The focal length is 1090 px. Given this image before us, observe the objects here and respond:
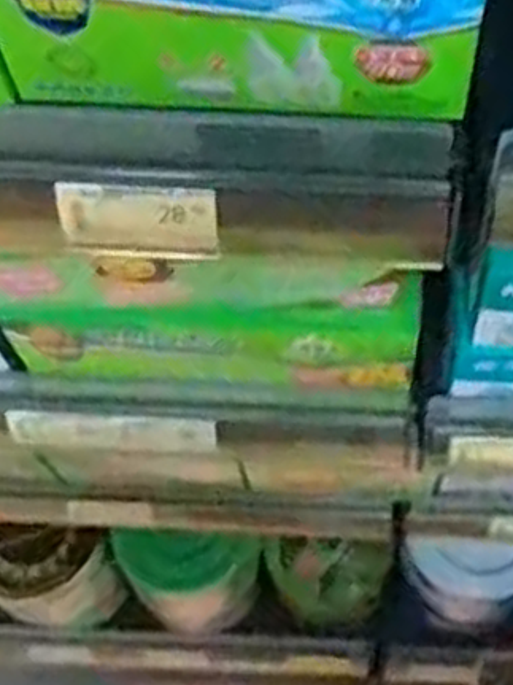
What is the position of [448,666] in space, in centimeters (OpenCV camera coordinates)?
(19.9, 33.4, 114.1)

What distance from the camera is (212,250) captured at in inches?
18.61

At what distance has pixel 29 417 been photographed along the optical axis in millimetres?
698

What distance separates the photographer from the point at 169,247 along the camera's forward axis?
1.547 ft

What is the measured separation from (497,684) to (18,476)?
559mm

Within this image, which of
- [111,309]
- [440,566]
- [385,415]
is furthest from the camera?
[440,566]

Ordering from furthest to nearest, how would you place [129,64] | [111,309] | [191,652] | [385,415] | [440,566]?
[191,652] > [440,566] > [385,415] > [111,309] > [129,64]

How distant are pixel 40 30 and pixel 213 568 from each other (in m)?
0.702

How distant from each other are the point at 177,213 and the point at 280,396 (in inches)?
8.92

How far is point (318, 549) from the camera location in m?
1.110

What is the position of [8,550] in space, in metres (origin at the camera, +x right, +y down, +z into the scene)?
(-0.226, 0.190, 1.047)

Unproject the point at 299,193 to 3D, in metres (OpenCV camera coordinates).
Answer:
(0.017, -0.061, 0.440)

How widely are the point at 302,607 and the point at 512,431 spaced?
1.733 ft

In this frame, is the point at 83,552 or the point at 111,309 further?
the point at 83,552

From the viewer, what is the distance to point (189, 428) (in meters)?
0.695

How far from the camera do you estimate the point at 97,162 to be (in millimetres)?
440

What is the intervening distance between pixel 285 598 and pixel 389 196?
0.766m

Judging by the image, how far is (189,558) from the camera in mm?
1015

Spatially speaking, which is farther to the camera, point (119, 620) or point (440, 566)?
point (119, 620)

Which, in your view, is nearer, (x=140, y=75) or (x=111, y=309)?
(x=140, y=75)

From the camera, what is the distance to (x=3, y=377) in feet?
2.194

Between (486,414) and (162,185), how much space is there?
0.299 meters

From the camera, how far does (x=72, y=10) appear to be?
0.395 m
